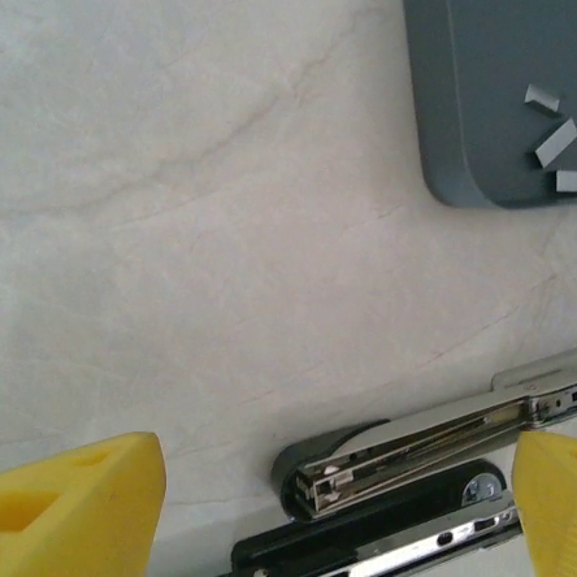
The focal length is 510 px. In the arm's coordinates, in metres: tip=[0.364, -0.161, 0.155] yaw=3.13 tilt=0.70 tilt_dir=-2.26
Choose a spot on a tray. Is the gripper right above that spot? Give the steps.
Tray: at (472, 70)
Going straight down, the gripper lands at: (185, 373)
Offset right in the image ≈ 0.150 m
Offset up in the image ≈ 0.156 m
Image right, in the arm's axes = (cos(yaw), sin(yaw)) = (cos(3.13), sin(3.13)) = (-1.000, 0.012)
Image up, in the arm's axes = (-sin(yaw), cos(yaw)) = (-0.012, -1.000)
Move = offset right * image right + offset up * image up = 0.150 * (-1.000, 0.012) + 0.156 * (-0.012, -1.000) = (-0.152, -0.154) m
Goal = tip + move = (0.364, -0.161) + (-0.152, -0.154) = (0.212, -0.315) m
Distance to move = sqrt((-0.152)^2 + (-0.154)^2) = 0.216 m
Lined up (within 0.02 m)? 0.216 >= 0.02, so no
